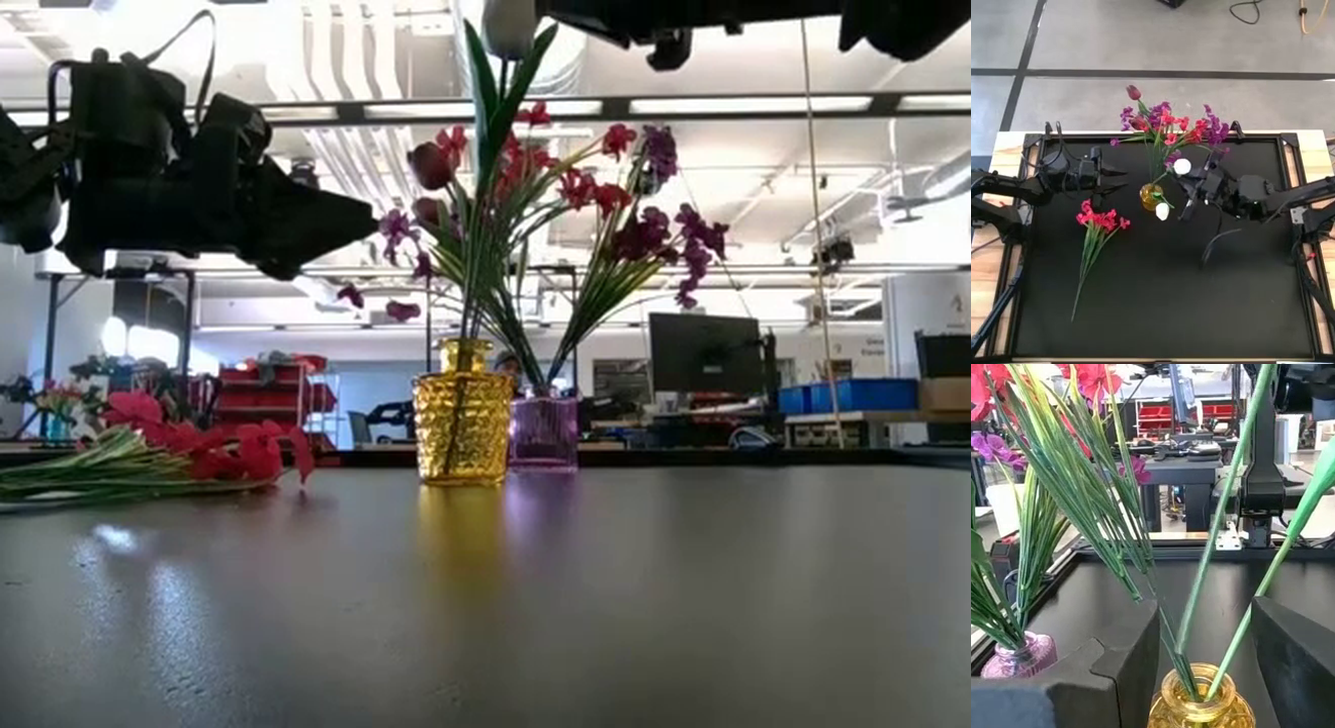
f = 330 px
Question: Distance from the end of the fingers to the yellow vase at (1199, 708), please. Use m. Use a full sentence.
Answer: Distance from the claw tips to the yellow vase at (1199, 708) is estimated at 0.109 m.

